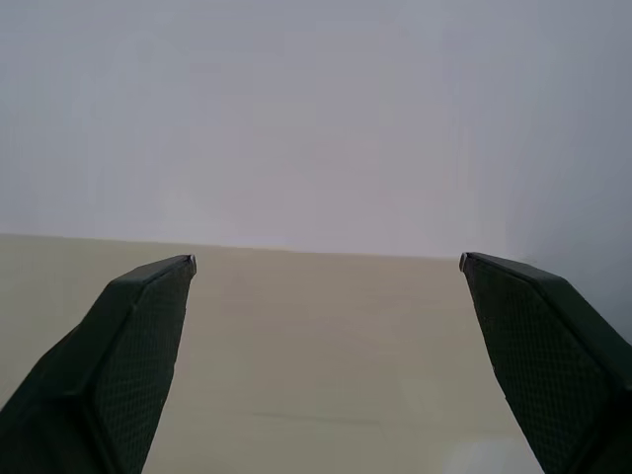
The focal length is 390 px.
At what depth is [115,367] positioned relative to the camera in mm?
61

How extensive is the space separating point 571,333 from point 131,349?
74mm

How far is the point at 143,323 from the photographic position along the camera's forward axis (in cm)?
7.1

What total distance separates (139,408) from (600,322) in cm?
8.1

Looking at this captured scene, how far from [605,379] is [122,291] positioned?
0.081 metres

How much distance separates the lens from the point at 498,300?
85mm

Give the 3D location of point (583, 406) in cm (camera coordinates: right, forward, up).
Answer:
(4.3, 6.1, -2.7)

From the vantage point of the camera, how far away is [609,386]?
0.185 ft

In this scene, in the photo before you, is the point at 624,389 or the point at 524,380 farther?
the point at 524,380

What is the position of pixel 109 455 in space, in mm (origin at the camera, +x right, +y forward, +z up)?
(-32, 61, -35)

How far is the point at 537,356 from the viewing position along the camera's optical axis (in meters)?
0.071

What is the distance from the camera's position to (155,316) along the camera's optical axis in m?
0.077

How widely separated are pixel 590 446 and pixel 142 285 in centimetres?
8.1

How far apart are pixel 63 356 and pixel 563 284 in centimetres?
8.7

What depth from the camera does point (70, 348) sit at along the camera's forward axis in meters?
0.061

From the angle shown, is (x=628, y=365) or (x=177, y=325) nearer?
(x=628, y=365)

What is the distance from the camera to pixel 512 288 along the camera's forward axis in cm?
7.9

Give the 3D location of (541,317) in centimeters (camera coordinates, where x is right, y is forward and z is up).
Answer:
(4.2, 7.0, -1.5)

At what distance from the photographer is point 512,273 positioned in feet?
0.263

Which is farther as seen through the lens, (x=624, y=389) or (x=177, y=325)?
(x=177, y=325)

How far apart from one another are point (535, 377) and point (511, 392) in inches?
0.42
